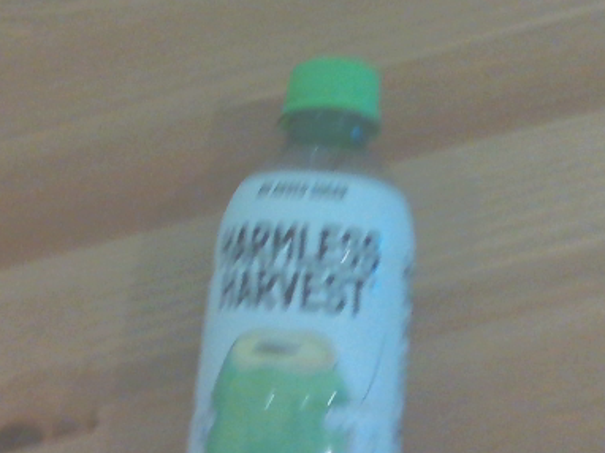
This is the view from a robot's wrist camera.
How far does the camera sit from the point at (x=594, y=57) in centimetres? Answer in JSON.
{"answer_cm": 33.2}
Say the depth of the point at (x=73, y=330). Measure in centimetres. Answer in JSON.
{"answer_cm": 31.5}
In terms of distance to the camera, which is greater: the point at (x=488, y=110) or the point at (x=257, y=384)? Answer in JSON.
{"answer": "point at (x=488, y=110)"}
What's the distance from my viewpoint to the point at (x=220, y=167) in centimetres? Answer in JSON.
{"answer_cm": 32.8}
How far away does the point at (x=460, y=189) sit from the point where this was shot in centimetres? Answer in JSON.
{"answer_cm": 32.3}
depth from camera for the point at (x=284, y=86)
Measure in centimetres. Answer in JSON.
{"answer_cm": 33.4}
